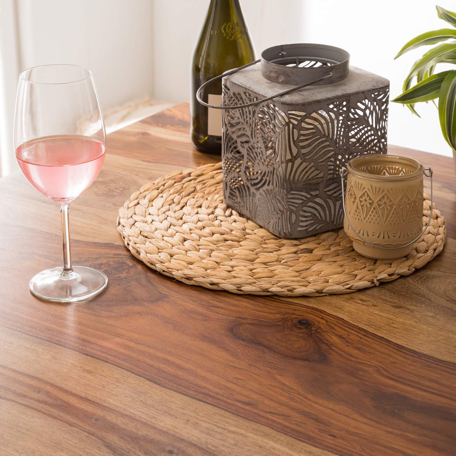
From the lens, the woven placemat seen at (247, 247) is about 34.4 inches away.
The 3D distance between the metal lantern seen at (298, 135) and the lantern carry handle seen at (253, 102) comes to 2.4 inches.
The distance between the lens and the lantern metal rim seen at (304, 72) is 33.8 inches.
Depth-wise, the lantern carry handle seen at (253, 102) exceeds the wine glass seen at (61, 159) by 4.7 inches.
Measured from the camera, the metal lantern seen at (298, 135) is 33.5 inches away.
The segment joining the lantern metal rim seen at (304, 72) and the wine glass seen at (61, 159) has a length of 10.5 inches.
The distance from the camera to the spot at pixel (443, 343) comes out to 29.4 inches.
